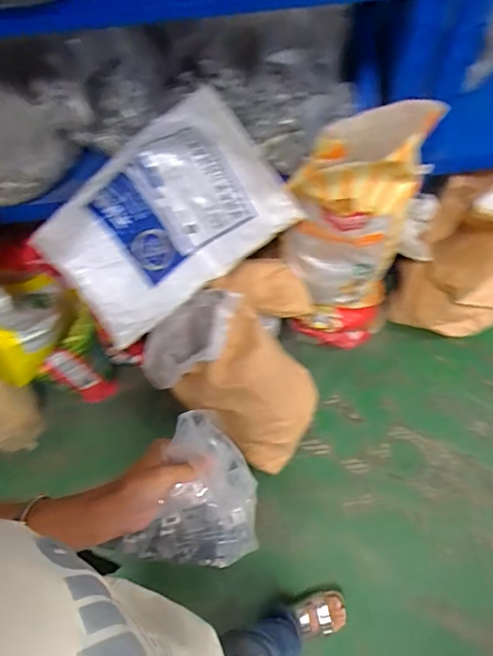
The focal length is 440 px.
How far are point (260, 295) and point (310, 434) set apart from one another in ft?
1.558

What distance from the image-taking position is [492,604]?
118.3 cm

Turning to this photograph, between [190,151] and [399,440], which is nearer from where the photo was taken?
[190,151]

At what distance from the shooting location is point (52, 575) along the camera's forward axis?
24.8 centimetres

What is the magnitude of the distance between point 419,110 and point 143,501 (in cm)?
94.1

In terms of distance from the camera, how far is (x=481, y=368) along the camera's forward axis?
4.738ft

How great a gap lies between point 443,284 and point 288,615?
0.952m

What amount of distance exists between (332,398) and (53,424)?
0.944 meters

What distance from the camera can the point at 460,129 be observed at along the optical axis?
46.49 inches

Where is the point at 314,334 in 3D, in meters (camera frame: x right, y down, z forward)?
(0.225, 0.023, 1.469)

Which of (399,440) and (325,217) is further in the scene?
(399,440)

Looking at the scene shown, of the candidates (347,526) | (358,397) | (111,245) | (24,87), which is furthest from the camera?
(358,397)

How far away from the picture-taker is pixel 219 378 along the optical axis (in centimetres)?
113.0

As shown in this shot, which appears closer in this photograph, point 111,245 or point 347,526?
point 111,245

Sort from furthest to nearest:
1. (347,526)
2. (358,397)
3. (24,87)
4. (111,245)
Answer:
(358,397) > (347,526) > (24,87) > (111,245)

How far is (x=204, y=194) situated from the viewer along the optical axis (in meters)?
1.081

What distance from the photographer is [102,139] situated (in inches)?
47.29

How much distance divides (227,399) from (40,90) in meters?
0.929

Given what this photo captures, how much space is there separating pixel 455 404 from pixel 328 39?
3.557 feet

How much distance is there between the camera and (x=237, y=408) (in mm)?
1170

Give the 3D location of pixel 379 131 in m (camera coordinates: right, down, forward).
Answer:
(0.289, -0.428, 0.962)

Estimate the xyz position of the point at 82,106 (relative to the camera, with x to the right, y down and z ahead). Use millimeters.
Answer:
(-412, -556, 1111)

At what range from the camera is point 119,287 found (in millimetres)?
1039
